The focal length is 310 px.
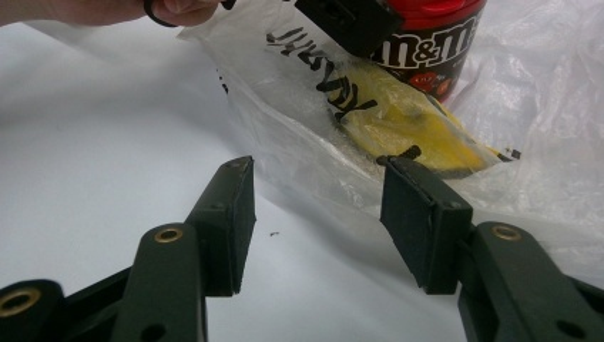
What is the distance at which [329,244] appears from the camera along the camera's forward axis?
14.9cm

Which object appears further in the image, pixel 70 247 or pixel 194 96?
pixel 194 96

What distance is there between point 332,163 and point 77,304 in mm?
119

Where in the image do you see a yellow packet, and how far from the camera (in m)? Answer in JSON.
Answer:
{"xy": [406, 121], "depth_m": 0.132}

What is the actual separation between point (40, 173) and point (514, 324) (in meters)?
0.264

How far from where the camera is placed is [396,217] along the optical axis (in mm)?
90

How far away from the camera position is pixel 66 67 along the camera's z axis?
0.865ft

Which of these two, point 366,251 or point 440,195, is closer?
point 440,195

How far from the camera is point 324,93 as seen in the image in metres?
0.177

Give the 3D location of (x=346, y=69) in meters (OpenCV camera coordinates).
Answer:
(0.024, -0.053, 0.160)

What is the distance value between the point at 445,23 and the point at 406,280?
11.0cm

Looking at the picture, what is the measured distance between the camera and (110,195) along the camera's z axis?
0.188 metres

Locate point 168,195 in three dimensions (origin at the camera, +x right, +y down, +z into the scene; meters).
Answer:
(-0.077, 0.015, 0.180)

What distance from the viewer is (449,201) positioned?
70 millimetres

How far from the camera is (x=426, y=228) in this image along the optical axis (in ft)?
0.241

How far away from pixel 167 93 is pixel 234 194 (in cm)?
18.0

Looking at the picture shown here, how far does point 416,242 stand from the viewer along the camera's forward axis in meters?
0.079

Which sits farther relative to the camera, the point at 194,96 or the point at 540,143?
the point at 194,96
